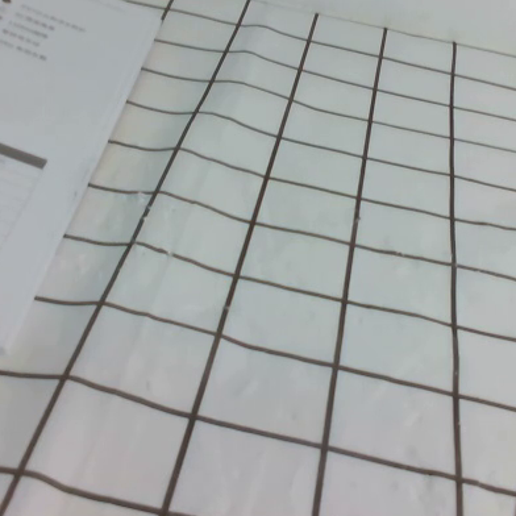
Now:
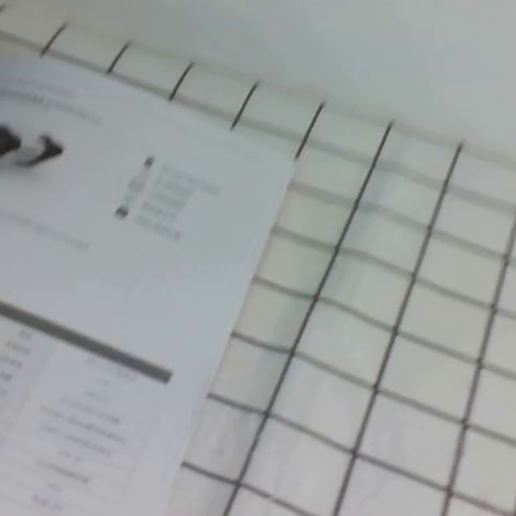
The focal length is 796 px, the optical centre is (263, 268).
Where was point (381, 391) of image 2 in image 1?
[272, 178]
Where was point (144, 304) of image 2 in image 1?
[9, 104]
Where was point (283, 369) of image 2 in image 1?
[169, 160]
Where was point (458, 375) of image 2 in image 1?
[346, 164]
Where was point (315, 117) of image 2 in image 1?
out of view
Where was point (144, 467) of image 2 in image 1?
[22, 233]
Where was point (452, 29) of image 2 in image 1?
out of view
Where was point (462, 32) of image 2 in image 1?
out of view
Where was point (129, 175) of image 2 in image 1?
out of view
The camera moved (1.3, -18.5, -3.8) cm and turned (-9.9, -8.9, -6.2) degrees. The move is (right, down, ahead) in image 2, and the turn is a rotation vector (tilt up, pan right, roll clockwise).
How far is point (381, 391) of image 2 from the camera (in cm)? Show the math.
In image 1: (272, 178)
Lens distortion: small
With the camera's turn undone = (272, 178) rotated by (9.9, 8.9, 6.2) degrees = (417, 40)
Parallax in y = 40 − 391 = -351 px
Pixels from centre = 40 − 268 = -228 px
Depth = (focal length × move down − pixels from centre × move ahead) / parallax = (796 × (-18.5) − (-228) × (-3.8)) / (-351) = (-14726 − 866.4) / (-351) = -15592.4 / (-351) = 44.4 cm
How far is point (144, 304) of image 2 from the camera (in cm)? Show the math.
In image 1: (9, 104)
Lens distortion: small
With the camera's turn undone = (9, 104) rotated by (9.9, 8.9, 6.2) degrees = (157, -58)
Parallax in y = -58 − 304 = -362 px
Pixels from centre = -58 − 268 = -326 px
Depth = (focal length × move down − pixels from centre × move ahead) / parallax = (796 × (-18.5) − (-326) × (-3.8)) / (-362) = (-14726 − 1238.8) / (-362) = -15964.8 / (-362) = 44.1 cm
